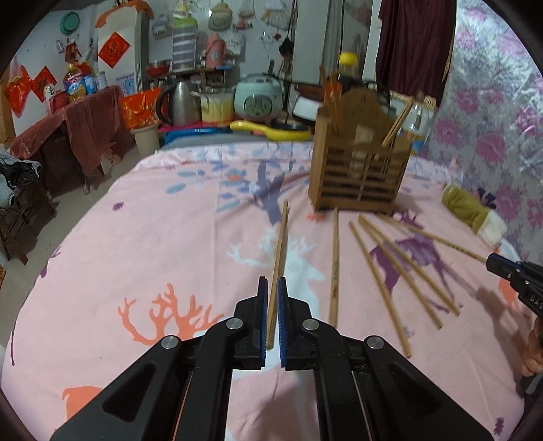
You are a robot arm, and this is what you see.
the spot at pixel column 246, row 320 depth estimate: 7.9 cm
the spot at pixel column 427, row 286 to the spot at pixel column 333, row 88 straight line: 26.6 cm
farthest of the spot at pixel column 326, row 147 and the spot at pixel column 151, row 121: the spot at pixel column 151, row 121
farther from viewpoint the spot at pixel column 337, row 215 vs the spot at pixel column 420, row 172: the spot at pixel column 420, row 172
camera depth of the spot at pixel column 333, row 88: 19.2 cm
spatial distance the spot at pixel column 246, row 320 to the spot at pixel column 420, row 172: 69.8 cm
the spot at pixel column 427, row 286 observed depth: 20.4 cm
